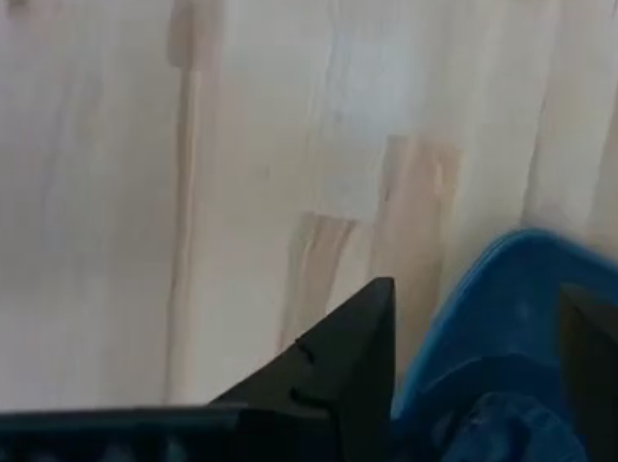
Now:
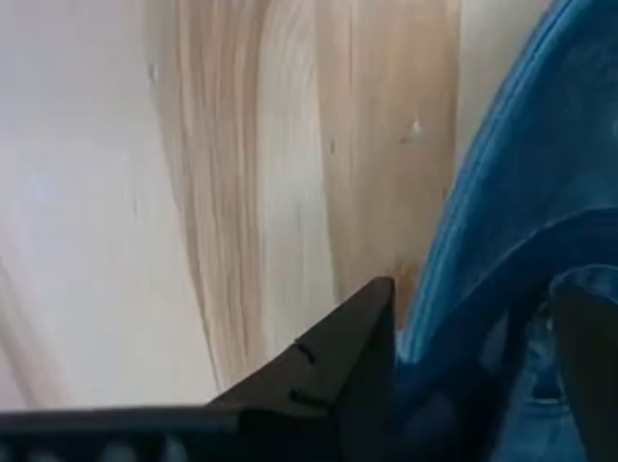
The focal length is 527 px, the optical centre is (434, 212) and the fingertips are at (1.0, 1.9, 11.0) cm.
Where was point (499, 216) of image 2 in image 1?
[451, 346]
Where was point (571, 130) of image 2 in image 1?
[495, 315]
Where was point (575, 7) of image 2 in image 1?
[501, 247]
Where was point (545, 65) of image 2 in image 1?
[483, 274]
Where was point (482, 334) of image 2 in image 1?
[434, 420]
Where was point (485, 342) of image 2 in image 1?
[435, 425]
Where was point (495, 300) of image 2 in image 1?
[444, 400]
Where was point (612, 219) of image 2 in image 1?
[516, 369]
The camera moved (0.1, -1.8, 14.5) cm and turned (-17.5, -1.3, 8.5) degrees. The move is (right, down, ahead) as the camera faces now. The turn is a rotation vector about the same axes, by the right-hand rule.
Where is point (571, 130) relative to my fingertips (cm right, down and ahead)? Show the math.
In image 1: (495, 315)
Lens distortion: small
Without the rotation = (495, 315) rotated by (17.5, 1.3, -8.5) degrees = (509, 142)
Parallax in x = 509 - 571 = -62 px
Pixels from centre = 509 - 434 = 75 px
Depth = (focal length * move right - pixels from centre * move ahead) / parallax = (527 * 0.1 - 75 * 14.5) / (-62) = (52.7 - 1087.5) / (-62) = -1034.8 / (-62) = 16.7 cm
Right of the camera = (x - centre x) * depth / focal length = (571 - 434) * 16.7 / 527 = 4.3 cm
Down from the camera = (y - centre y) * depth / focal length = (130 - 212) * 16.7 / 527 = -2.6 cm
From the fingertips = (right, down, depth) - fingertips = (4.3, -2.6, 16.7) - (1.0, 1.9, 11.0) = (3.3, -4.5, 5.7) cm
If I closed now, would that point be between the fingertips? no
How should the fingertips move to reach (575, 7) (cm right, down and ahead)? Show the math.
In image 1: (501, 247)
Lens distortion: small
Without the rotation = (501, 247) rotated by (17.5, 1.3, -8.5) degrees = (508, 72)
Parallax in x = 508 - 575 = -67 px
Pixels from centre = 508 - 434 = 74 px
Depth = (focal length * move right - pixels from centre * move ahead) / parallax = (527 * 0.1 - 74 * 14.5) / (-67) = (52.7 - 1073) / (-67) = -1020.3 / (-67) = 15.2 cm
Right of the camera = (x - centre x) * depth / focal length = (575 - 434) * 15.2 / 527 = 4.1 cm
Down from the camera = (y - centre y) * depth / focal length = (7 - 212) * 15.2 / 527 = -5.9 cm
From the fingertips = (right, down, depth) - fingertips = (4.1, -5.9, 15.2) - (1.0, 1.9, 11.0) = (3.1, -7.8, 4.2) cm
If I closed now, would that point be between the fingertips? no
